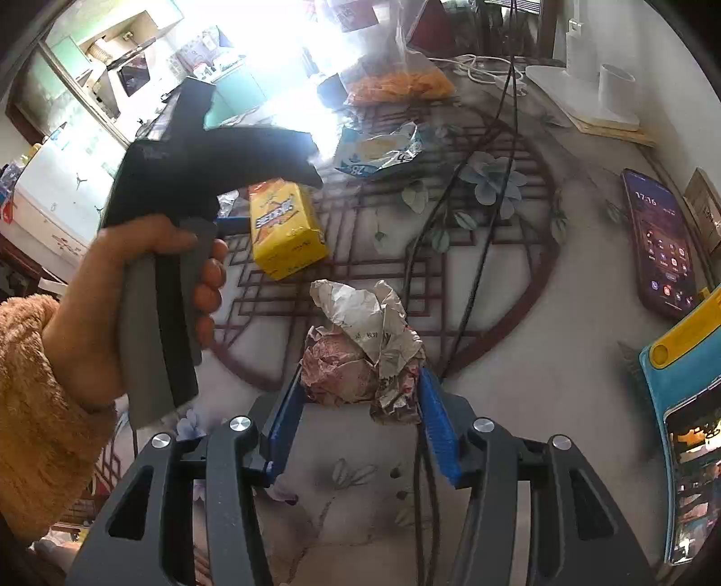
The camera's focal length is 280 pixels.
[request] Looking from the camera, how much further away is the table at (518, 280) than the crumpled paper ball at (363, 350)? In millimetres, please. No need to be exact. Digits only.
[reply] 73
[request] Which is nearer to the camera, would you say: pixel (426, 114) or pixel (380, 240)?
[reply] pixel (380, 240)
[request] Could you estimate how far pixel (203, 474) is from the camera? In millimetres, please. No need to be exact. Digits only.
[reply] 61
